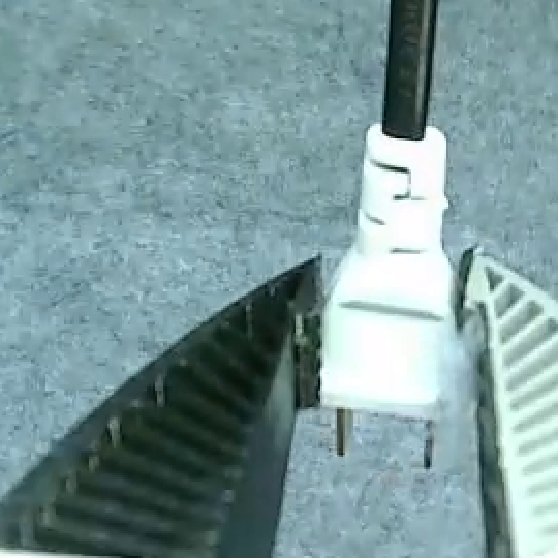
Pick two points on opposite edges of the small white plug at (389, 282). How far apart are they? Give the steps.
True size: about 3.3 cm
Endpoints: (385, 411), (395, 139)
Apparent size = sqrt((395 - 385)^2 + (411 - 139)^2) = 272 px
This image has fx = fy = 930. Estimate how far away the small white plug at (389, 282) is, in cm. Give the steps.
Depth = focal length * true size / apparent size = 930 * 3.3 / 272 = 11.3 cm
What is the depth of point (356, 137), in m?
0.231
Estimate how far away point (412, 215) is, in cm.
11.0
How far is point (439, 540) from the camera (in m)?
0.245
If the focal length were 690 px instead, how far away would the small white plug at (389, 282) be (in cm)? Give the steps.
Depth = focal length * true size / apparent size = 690 * 3.3 / 272 = 8.4 cm
